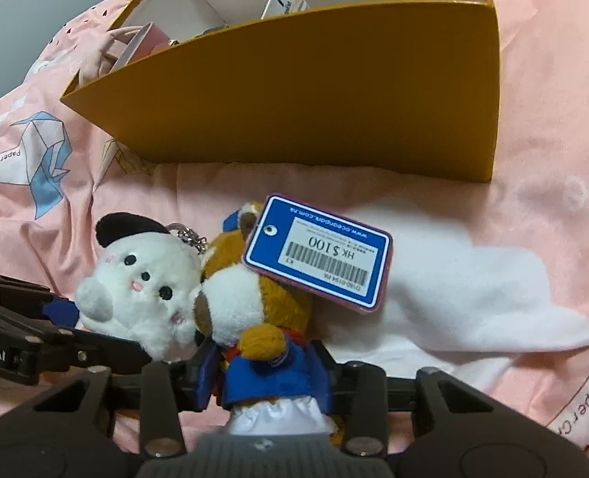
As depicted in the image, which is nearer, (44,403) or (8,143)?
(44,403)

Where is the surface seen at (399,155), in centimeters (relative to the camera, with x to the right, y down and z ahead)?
(5.6, -4.4, 17.1)

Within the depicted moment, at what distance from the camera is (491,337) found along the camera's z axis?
0.423 ft

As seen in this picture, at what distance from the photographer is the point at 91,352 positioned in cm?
13.6

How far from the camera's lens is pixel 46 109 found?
0.267m

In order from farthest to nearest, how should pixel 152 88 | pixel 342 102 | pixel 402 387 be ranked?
pixel 152 88 > pixel 342 102 > pixel 402 387

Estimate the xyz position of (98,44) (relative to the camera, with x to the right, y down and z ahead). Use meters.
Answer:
(-0.158, -0.169, 0.218)

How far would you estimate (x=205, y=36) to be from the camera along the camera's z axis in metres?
0.124

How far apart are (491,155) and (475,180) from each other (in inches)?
0.95

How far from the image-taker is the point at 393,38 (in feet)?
0.329

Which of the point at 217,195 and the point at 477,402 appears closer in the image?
the point at 477,402

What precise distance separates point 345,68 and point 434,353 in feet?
0.428

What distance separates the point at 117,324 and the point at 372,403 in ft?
0.428

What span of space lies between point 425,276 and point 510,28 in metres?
0.227

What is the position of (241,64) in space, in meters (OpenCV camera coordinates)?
(-0.022, -0.078, 0.137)

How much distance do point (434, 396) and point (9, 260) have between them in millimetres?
341

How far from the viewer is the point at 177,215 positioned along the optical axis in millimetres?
248

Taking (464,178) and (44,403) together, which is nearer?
(44,403)

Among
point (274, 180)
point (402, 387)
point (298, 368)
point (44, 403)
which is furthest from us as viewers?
point (274, 180)

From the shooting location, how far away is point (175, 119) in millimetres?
208

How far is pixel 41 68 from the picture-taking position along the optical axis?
470 mm

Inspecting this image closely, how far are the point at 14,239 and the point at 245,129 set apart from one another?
0.245 meters

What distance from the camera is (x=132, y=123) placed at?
0.229 metres
